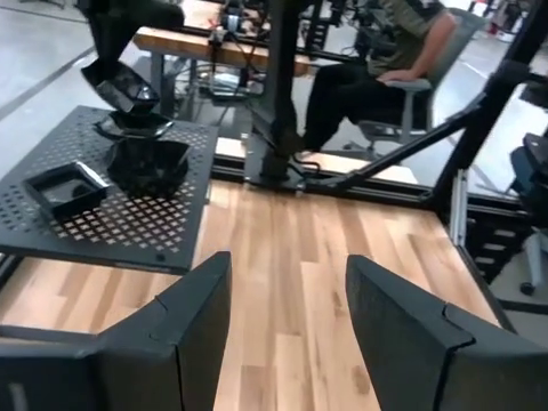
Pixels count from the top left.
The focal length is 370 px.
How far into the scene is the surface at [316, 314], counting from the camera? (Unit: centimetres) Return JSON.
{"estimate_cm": 53.4}
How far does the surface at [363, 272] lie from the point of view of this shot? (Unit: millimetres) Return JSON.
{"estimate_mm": 93}
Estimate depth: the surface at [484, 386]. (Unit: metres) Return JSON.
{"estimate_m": 0.053}
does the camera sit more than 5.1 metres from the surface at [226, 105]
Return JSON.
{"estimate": false}
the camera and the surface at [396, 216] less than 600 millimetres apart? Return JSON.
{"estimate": false}
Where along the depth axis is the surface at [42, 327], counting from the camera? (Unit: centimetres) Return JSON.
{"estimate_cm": 43.6}
